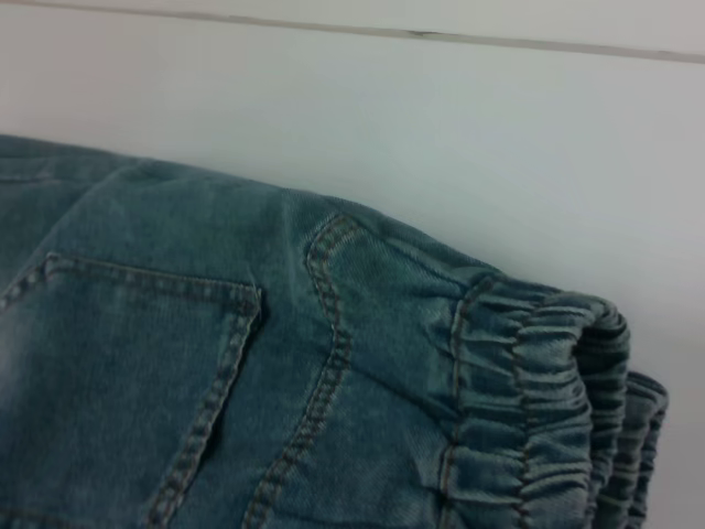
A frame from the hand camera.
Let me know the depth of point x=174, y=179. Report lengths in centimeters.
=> ~31.9 centimeters
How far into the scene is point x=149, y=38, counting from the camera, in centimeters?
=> ~39.2 centimeters
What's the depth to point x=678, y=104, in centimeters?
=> ~28.7 centimeters
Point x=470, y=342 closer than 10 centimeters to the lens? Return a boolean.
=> false
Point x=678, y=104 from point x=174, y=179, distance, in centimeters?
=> ~22.8 centimeters
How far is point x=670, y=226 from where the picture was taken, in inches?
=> ~10.5 inches
